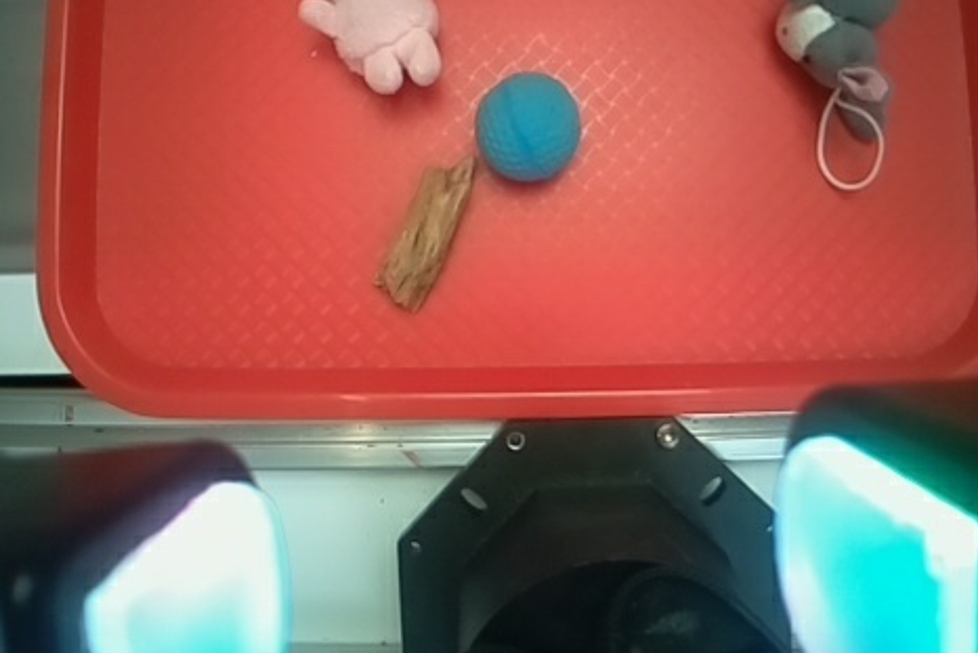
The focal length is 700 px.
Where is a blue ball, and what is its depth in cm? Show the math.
Pixel: (525, 116)
Edge pixels: (528, 74), (528, 181)
Apparent size = 181 - 74 = 107 px
Actual size: about 3.9 cm
Distance from the camera = focal length * actual size / apparent size = 700 * 3.9 / 107 = 25.5 cm
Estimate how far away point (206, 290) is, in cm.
27.3
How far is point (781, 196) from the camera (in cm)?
28.4
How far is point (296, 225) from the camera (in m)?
0.28
